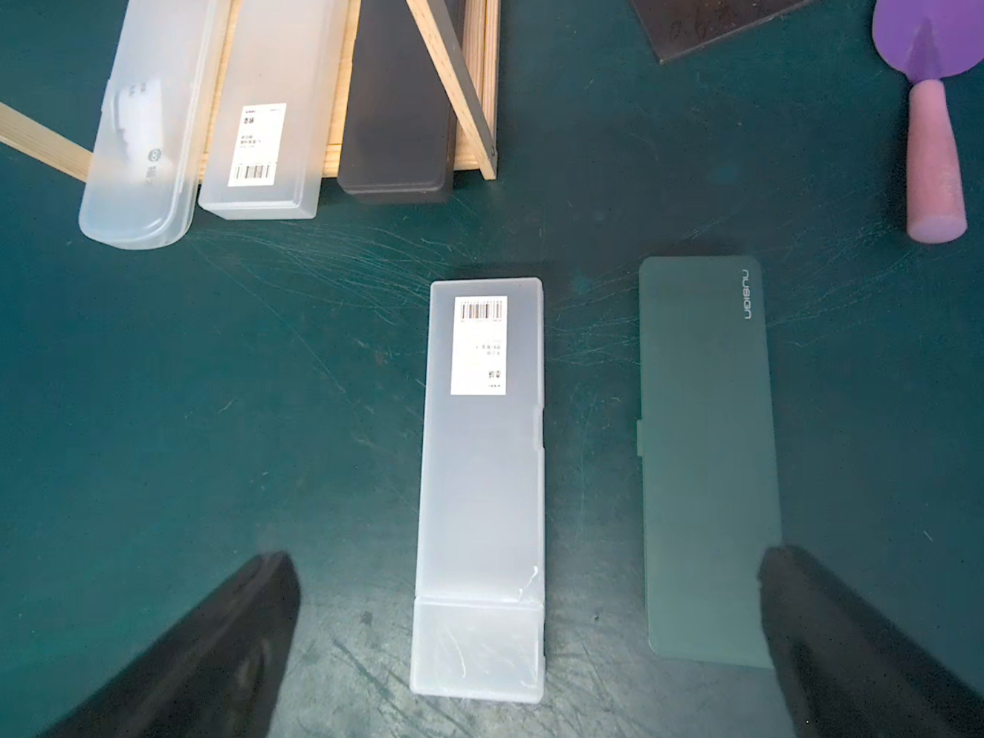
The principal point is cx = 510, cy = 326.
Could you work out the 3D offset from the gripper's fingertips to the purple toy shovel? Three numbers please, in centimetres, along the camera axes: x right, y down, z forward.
(28.0, -23.5, 23.7)

